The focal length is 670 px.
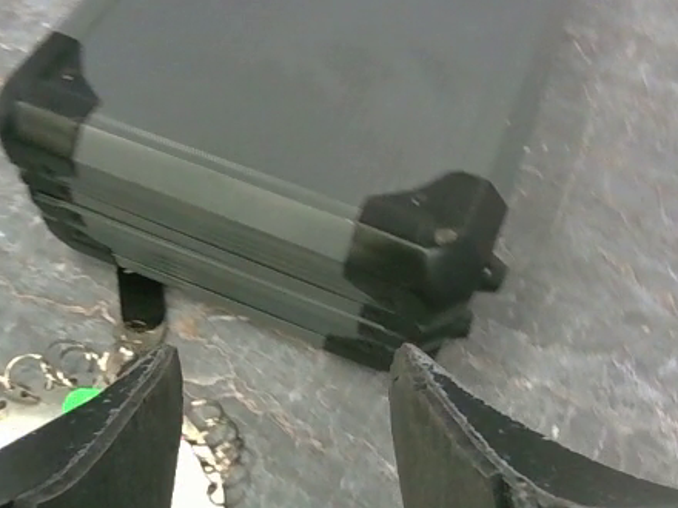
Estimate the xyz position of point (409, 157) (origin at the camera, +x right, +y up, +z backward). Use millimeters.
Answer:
(26, 36, -258)

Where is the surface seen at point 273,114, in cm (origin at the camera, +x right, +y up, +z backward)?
(-2.6, 5.5, -26.4)

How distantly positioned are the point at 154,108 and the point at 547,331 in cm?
21.2

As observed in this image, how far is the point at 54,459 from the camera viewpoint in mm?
80

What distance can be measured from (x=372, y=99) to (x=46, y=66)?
0.133 meters

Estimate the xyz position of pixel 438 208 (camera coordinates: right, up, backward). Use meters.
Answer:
(0.035, 0.016, -0.245)

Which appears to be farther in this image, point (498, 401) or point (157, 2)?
point (498, 401)

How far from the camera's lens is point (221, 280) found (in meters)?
0.296

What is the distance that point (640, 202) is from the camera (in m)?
0.377

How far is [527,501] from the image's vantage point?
6.5 centimetres

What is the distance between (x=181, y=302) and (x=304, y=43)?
14.0 centimetres

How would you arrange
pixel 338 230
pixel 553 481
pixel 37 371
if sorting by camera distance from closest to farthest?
pixel 553 481 → pixel 338 230 → pixel 37 371

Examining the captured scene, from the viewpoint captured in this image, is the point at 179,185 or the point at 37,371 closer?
the point at 179,185

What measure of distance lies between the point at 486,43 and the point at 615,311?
148mm

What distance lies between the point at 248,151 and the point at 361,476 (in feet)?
0.490

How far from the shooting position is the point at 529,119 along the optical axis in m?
0.283

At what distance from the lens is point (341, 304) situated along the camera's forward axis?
10.64 inches

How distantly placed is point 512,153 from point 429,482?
7.44 inches

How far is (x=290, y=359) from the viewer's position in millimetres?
320

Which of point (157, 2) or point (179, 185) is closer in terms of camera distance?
point (179, 185)

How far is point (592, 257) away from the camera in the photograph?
35.7 centimetres

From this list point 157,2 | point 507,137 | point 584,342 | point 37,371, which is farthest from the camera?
point 584,342

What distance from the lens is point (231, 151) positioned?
253 mm
